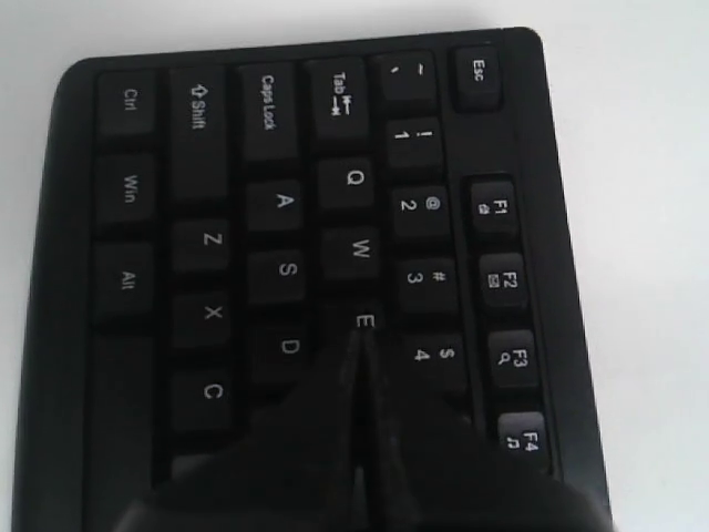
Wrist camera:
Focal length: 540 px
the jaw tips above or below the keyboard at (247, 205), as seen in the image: below
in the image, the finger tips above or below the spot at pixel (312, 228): below
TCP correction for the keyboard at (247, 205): left 2.9 centimetres; up 3.4 centimetres
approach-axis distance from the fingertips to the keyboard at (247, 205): 3.5 centimetres
